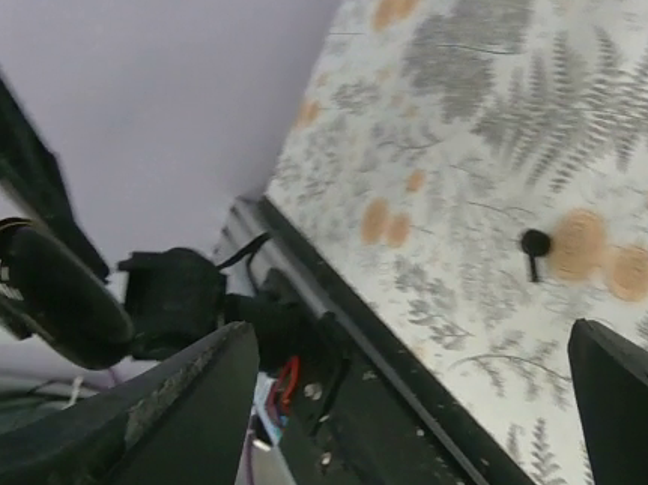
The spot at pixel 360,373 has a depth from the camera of 479 mm.
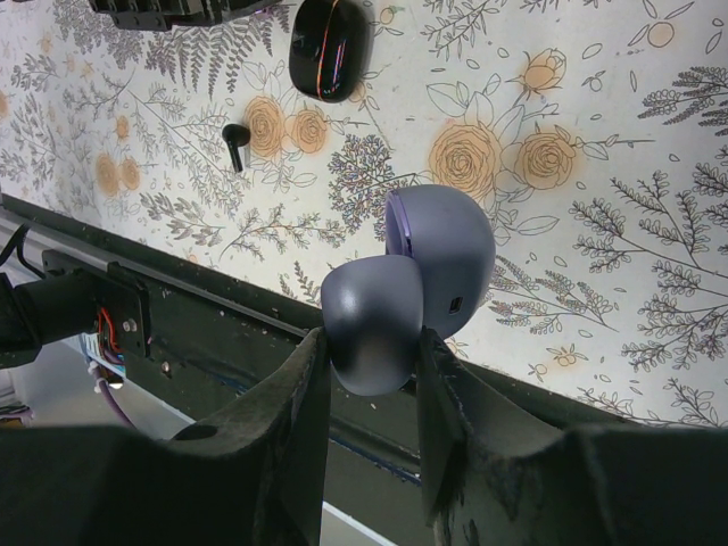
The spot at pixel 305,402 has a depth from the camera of 89 mm.
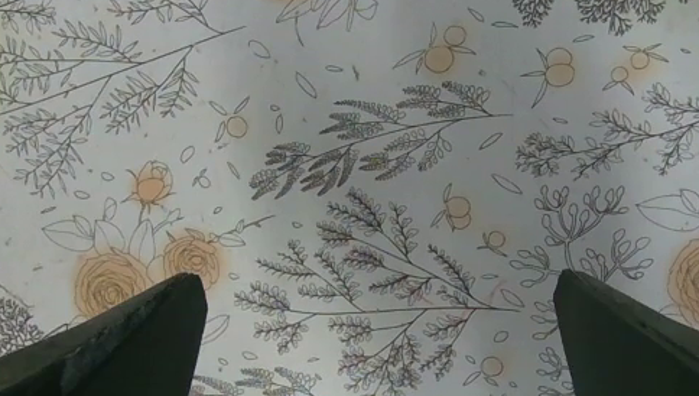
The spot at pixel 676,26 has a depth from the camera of 230 mm.
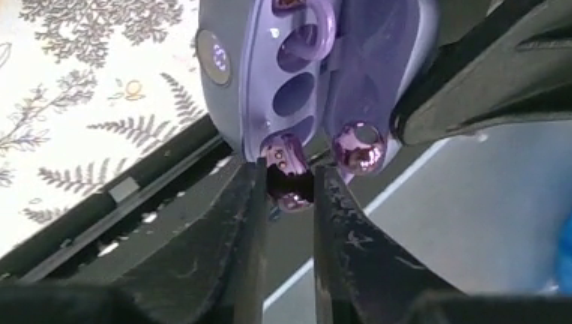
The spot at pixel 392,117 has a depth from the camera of 153 mm.
